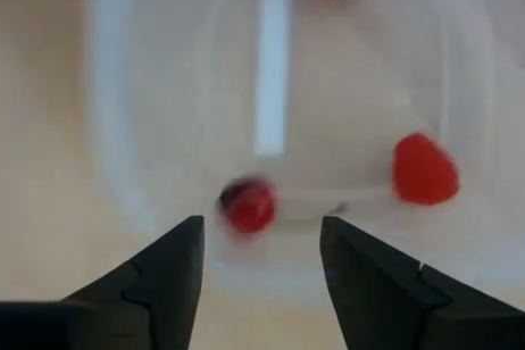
distance from fingertips to the red strawberry @ (x=426, y=185) in inches?
2.9 inches.
